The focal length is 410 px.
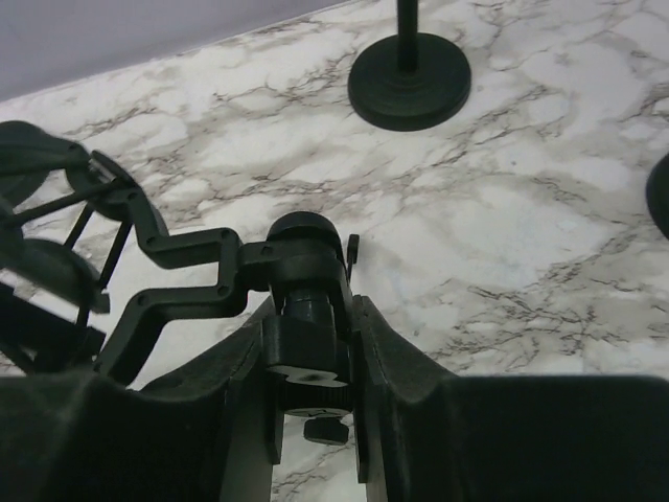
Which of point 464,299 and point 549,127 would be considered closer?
point 464,299

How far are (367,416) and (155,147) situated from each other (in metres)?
0.378

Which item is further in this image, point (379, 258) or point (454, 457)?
point (379, 258)

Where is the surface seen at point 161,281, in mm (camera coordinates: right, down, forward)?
(-138, 22, 321)

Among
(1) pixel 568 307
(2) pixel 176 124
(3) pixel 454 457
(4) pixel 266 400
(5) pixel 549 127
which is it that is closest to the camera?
(3) pixel 454 457

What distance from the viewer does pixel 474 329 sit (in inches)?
10.60

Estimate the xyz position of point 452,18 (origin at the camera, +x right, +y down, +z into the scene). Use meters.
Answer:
(0.114, -0.234, 0.405)

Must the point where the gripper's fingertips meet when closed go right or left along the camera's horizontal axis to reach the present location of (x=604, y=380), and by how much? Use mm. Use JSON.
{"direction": "right", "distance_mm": 28}

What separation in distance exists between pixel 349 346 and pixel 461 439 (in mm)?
89

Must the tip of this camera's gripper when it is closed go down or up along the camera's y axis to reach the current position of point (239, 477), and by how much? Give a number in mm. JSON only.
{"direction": "down", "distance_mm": 18}

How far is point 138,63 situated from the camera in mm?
450

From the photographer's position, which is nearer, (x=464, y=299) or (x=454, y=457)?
(x=454, y=457)

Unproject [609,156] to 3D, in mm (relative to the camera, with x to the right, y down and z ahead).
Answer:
(209, -74, 310)

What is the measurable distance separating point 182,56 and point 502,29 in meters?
0.331

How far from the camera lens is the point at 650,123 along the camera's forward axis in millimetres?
318

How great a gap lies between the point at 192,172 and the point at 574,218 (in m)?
0.313

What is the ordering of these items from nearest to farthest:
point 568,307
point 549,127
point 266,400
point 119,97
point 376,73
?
point 266,400 < point 568,307 < point 549,127 < point 376,73 < point 119,97

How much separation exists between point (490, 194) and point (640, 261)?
0.108 meters

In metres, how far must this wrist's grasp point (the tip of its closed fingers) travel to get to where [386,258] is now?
0.159

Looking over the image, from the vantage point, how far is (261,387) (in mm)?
86

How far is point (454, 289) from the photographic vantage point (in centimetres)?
28.4

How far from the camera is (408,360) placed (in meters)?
0.087

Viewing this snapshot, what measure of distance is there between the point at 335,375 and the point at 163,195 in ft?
0.996

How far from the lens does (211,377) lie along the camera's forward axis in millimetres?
77

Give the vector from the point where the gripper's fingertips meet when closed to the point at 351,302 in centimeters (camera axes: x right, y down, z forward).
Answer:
(1.1, -0.4, -1.9)

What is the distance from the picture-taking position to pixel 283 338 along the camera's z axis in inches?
3.95

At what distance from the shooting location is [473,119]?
0.346 metres
